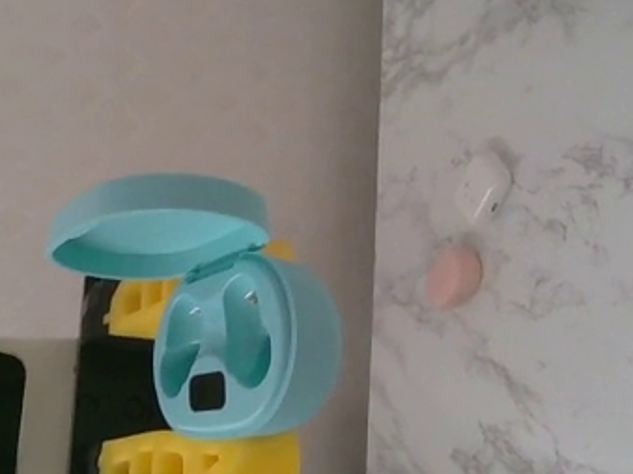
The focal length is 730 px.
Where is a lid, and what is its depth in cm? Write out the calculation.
Position in the image: (139, 226)
Edges: (52, 231), (266, 220)
Size in pixels = √((266 - 52)² + (231 - 220)²) = 214 px
Physical size ≈ 4.7 cm
Distance = focal length · physical size / size in pixels = 730 · 4.7 / 214 = 16.0 cm
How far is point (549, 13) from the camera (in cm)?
53.3
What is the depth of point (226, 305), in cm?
16.5
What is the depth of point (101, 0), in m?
0.746
